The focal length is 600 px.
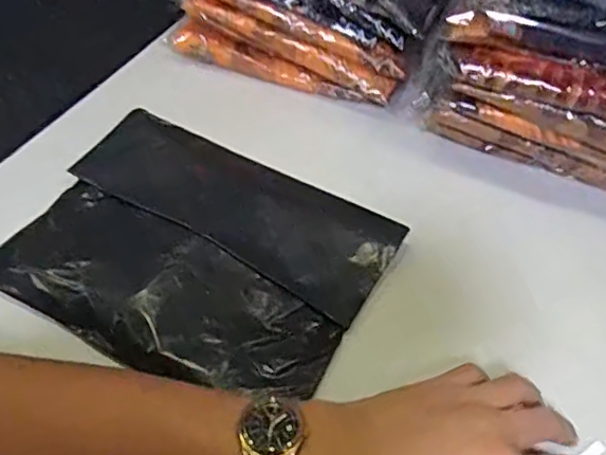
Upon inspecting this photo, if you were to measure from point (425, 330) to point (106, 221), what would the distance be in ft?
1.143

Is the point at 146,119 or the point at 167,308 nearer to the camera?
the point at 167,308

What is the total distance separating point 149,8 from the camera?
785mm

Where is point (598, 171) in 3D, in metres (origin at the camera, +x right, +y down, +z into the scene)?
(0.268, -0.050, 0.561)

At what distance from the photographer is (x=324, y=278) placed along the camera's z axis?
0.479 metres

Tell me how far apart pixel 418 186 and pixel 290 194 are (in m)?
0.173

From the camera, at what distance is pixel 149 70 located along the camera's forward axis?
2.119 feet

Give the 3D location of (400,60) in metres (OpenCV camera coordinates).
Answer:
(0.096, -0.164, 0.599)

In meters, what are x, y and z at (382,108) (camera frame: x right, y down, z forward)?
(0.082, -0.123, 0.626)

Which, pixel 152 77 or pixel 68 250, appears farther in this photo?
pixel 152 77

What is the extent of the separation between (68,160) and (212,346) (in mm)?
226

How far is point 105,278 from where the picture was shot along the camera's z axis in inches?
17.91

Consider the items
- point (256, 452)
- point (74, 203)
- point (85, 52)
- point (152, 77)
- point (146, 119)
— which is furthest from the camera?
point (85, 52)

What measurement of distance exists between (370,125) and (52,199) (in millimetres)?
322

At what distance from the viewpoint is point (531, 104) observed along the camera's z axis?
1.687 feet

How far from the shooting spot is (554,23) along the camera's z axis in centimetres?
46.7

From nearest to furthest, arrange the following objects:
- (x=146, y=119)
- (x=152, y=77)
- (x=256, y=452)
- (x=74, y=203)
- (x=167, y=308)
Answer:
(x=256, y=452), (x=167, y=308), (x=74, y=203), (x=146, y=119), (x=152, y=77)

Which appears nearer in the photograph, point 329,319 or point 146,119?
point 329,319

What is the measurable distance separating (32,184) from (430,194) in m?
0.386

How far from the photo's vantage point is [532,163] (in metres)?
0.598

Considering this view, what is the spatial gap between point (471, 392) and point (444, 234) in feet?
0.897

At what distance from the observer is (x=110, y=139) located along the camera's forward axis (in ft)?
1.797

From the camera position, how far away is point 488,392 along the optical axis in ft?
1.258
